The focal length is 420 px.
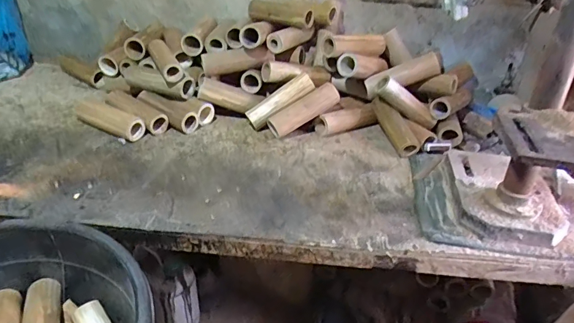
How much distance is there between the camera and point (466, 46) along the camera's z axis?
3.928 ft

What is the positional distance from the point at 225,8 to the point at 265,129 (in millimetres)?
401

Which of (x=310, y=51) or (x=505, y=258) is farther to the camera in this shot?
(x=310, y=51)

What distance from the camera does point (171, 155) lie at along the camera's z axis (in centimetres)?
92.1

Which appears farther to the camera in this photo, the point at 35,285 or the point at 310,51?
the point at 310,51

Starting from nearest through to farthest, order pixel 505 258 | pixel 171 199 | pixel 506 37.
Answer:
pixel 505 258 → pixel 171 199 → pixel 506 37

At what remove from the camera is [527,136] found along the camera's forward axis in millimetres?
569

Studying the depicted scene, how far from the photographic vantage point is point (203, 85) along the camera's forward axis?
106.1 centimetres

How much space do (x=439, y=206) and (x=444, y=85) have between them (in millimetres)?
374

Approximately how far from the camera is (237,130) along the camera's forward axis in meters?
1.05

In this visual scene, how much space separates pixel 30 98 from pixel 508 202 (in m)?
1.16

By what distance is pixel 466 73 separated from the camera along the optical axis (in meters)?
1.20

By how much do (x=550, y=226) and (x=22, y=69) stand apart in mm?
1356

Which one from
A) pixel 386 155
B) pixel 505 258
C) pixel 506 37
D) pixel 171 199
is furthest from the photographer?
pixel 506 37

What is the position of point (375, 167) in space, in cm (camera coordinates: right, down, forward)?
(19.8, 1.3, 94.8)

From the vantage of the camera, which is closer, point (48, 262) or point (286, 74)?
point (48, 262)

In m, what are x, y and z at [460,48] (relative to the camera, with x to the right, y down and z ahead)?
(0.491, -0.318, 1.197)

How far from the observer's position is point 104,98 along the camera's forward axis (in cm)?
101.8

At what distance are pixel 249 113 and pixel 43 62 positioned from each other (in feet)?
2.39

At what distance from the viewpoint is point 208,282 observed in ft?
3.94

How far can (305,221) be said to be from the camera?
0.76m

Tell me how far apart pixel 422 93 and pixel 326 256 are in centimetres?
59.0

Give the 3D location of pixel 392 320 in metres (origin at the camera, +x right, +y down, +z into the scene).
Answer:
(0.270, 0.407, 1.087)
